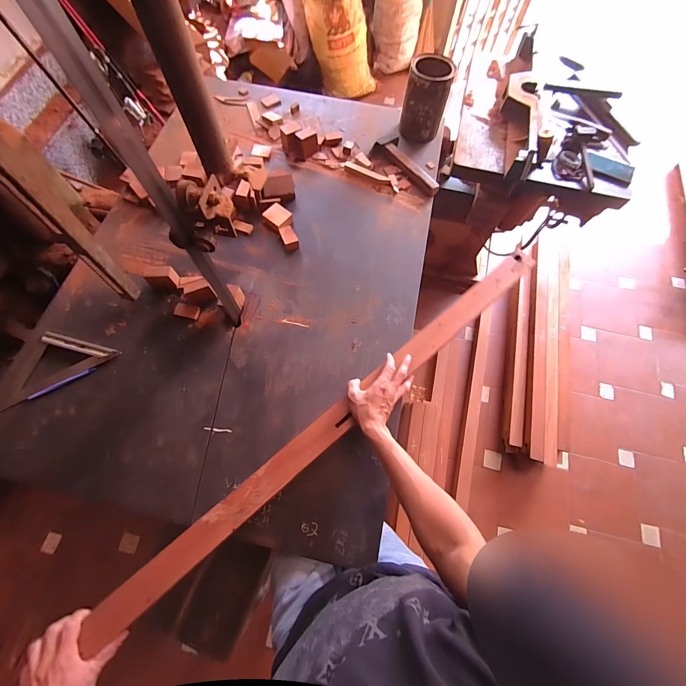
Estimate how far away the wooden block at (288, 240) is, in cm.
83.8
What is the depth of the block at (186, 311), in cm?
75.4
